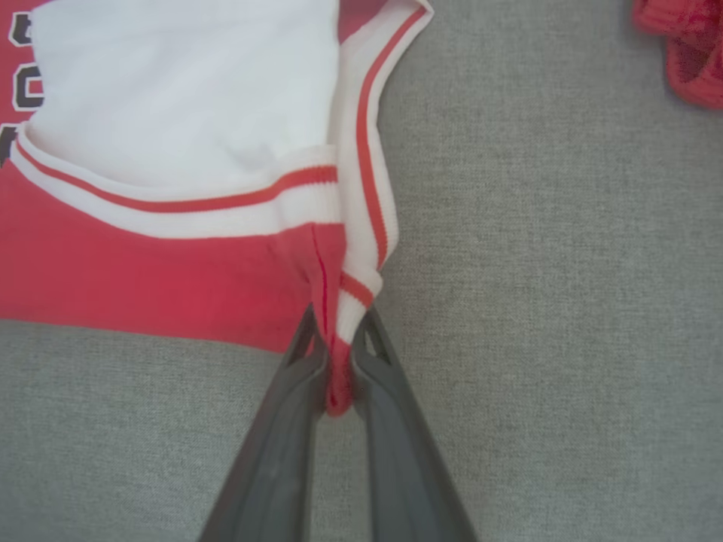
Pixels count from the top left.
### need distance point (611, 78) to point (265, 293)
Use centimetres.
16.9cm

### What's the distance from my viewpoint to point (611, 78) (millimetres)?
160mm

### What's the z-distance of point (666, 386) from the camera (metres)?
0.137m

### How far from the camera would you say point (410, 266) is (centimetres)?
14.8cm

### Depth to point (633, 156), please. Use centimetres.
15.2cm

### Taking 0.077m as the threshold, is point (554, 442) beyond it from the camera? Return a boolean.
true

